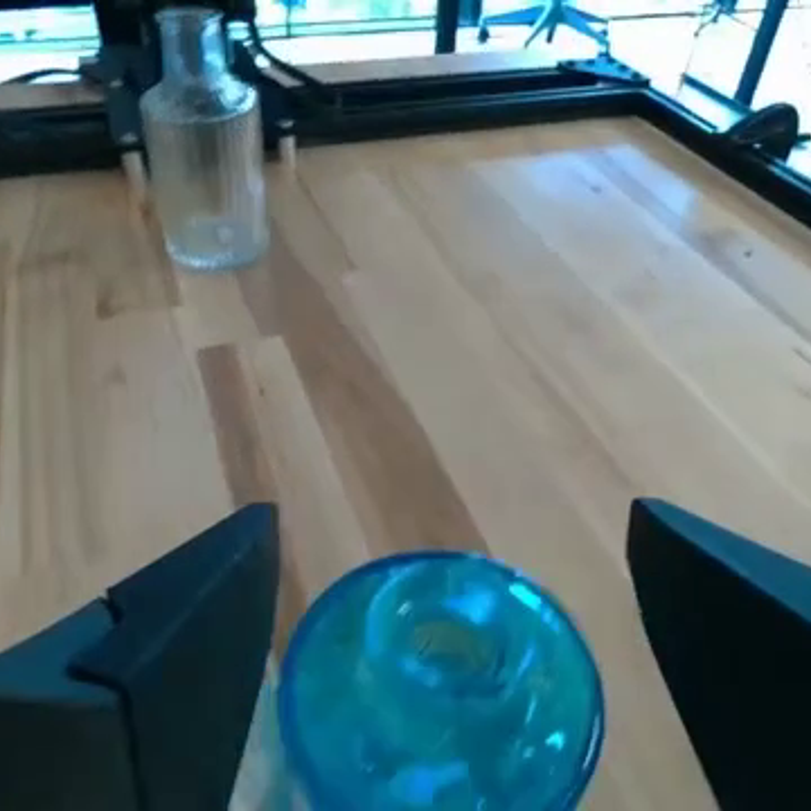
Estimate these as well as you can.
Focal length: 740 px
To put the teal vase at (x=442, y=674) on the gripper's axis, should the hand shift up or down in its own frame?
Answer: Down
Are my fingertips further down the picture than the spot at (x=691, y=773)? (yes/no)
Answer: No
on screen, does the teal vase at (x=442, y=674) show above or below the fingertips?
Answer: Below
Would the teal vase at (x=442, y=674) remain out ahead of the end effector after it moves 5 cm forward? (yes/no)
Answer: No
